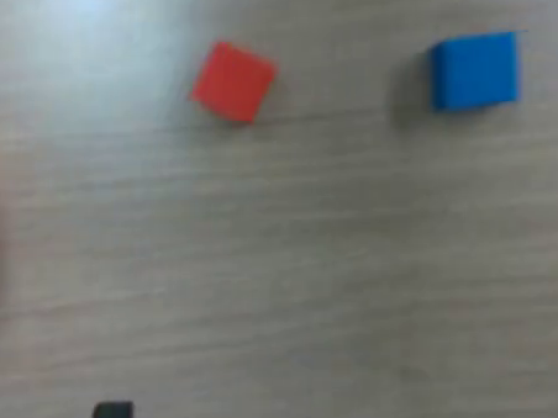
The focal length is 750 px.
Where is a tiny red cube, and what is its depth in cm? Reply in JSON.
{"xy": [235, 79], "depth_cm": 29.2}
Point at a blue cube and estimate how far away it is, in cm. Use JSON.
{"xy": [477, 67], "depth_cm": 28.1}
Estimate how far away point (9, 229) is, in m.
0.33
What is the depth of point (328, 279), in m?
0.32
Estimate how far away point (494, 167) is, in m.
0.31
